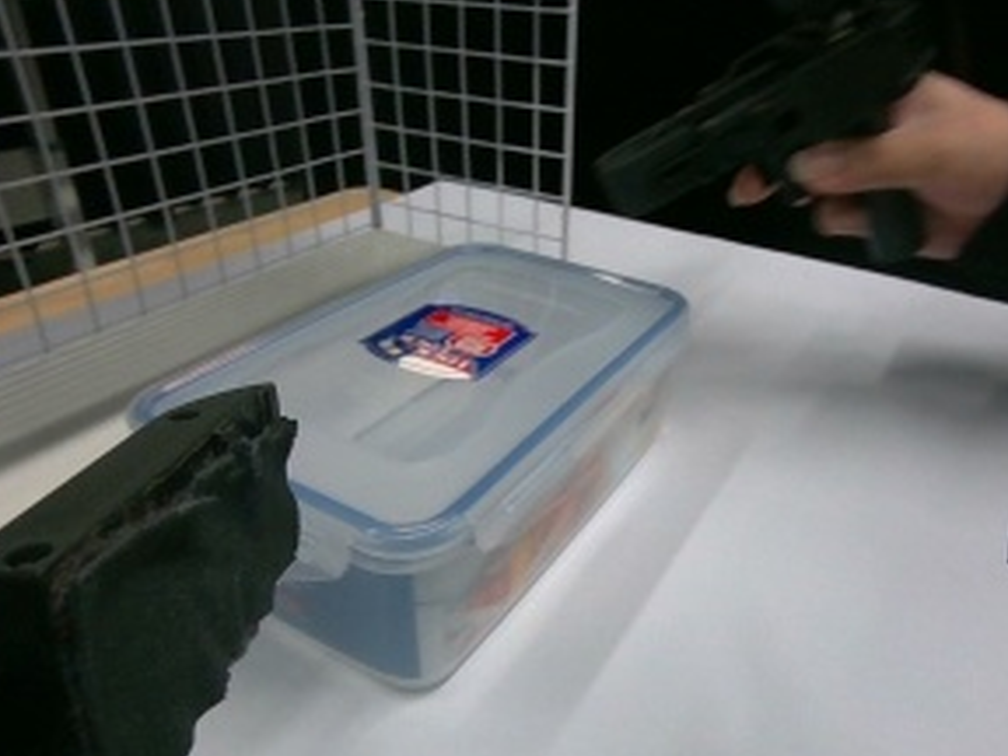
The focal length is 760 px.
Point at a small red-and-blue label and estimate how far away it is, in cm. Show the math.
Position in the image: (446, 341)
Edge pixels: (381, 330), (512, 352)
Apparent size = √((512 − 381)² + (352 − 330)²) = 133 px
Actual size ≈ 5.1 cm
Distance from the camera = focal length × actual size / apparent size = 760 × 5.1 / 133 = 29.1 cm
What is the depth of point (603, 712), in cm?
22.7
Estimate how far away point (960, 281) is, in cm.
55.2
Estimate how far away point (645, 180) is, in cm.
31.6
